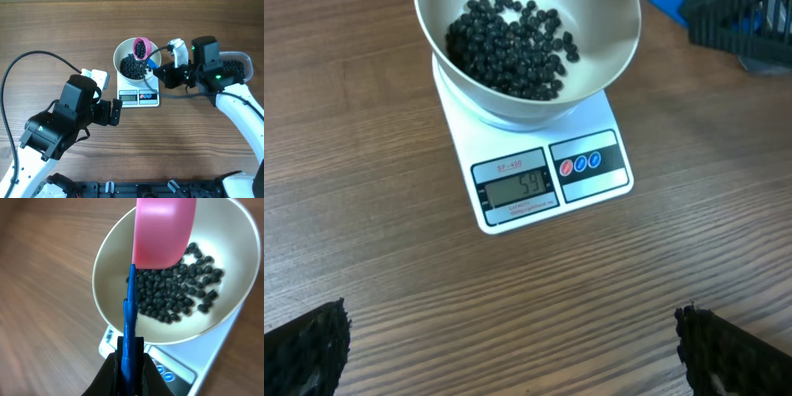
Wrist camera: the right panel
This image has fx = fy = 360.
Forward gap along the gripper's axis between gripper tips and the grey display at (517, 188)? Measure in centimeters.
Approx. 21 cm.

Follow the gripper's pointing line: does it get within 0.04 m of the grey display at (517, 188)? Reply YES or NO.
NO

